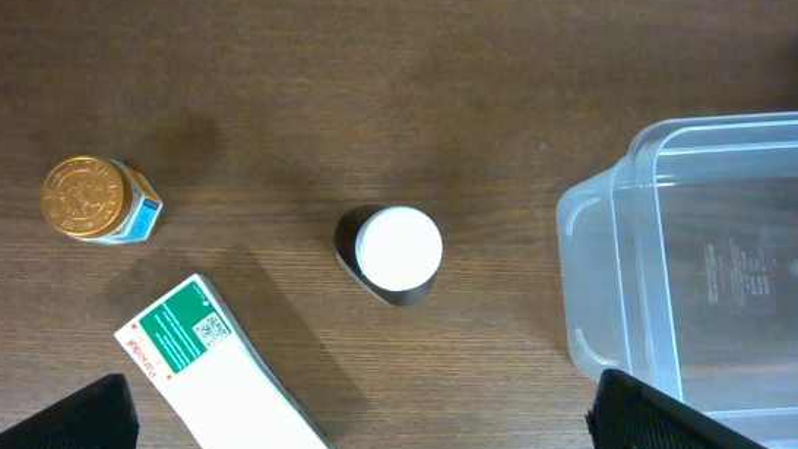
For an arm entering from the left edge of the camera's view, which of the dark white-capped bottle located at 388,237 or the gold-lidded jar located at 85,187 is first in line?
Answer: the gold-lidded jar
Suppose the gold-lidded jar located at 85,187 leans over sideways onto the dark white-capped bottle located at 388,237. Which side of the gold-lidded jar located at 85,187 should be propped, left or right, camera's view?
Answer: right
